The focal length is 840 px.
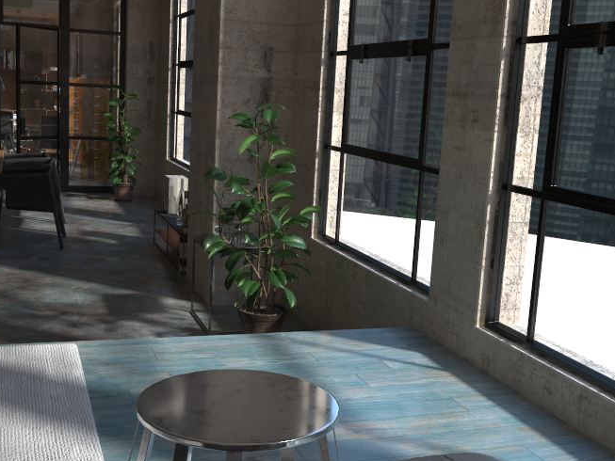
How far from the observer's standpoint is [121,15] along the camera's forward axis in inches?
472

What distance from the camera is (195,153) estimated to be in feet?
22.2

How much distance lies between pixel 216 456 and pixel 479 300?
5.14 feet

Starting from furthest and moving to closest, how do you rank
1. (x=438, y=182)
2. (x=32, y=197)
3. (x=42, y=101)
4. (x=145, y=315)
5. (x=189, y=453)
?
(x=42, y=101) > (x=32, y=197) > (x=145, y=315) > (x=438, y=182) > (x=189, y=453)

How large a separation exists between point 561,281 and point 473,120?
0.89 metres

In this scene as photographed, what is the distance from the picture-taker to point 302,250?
5432 millimetres

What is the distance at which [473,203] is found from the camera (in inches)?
149

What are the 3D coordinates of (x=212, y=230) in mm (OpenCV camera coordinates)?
(-707, 4, 6206)

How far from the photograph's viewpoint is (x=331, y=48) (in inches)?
221

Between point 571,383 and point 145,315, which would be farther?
point 145,315

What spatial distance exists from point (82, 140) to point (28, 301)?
6406 mm

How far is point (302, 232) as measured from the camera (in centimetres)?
601

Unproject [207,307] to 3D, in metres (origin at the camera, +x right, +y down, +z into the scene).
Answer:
(-0.75, 0.57, 6.23)

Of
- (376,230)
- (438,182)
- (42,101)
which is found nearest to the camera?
(438,182)

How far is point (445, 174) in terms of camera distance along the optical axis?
158 inches

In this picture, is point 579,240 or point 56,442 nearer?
point 56,442

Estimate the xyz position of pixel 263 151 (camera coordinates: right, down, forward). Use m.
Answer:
(-0.33, -0.59, 6.23)

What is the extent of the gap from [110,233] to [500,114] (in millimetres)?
6193

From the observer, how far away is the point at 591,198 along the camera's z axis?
3099 mm

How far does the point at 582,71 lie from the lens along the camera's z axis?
3165 mm

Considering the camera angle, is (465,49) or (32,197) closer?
(465,49)

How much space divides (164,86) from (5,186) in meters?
4.11

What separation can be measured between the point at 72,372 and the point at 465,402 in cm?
157
